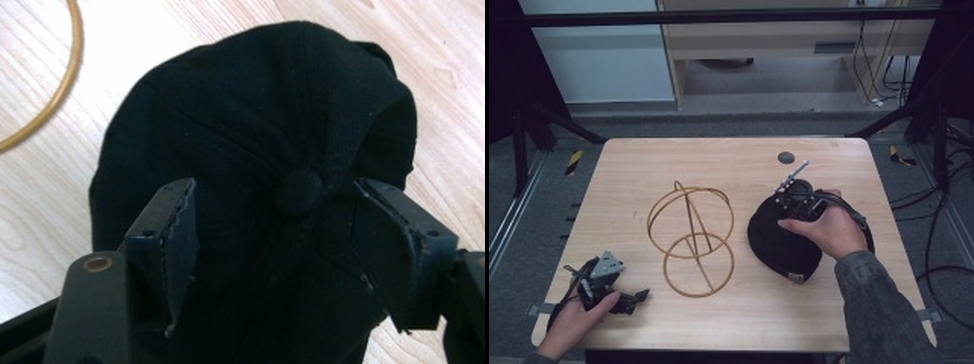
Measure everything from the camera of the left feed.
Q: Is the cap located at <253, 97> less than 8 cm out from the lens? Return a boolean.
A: false
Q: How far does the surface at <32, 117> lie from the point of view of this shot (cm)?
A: roughly 19.9 cm
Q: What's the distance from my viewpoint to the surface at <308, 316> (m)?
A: roughly 0.136 m
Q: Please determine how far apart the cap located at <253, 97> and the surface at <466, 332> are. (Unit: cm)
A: roughly 11.5 cm
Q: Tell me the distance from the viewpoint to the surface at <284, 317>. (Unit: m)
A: roughly 0.136 m
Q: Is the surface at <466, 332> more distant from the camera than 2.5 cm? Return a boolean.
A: true
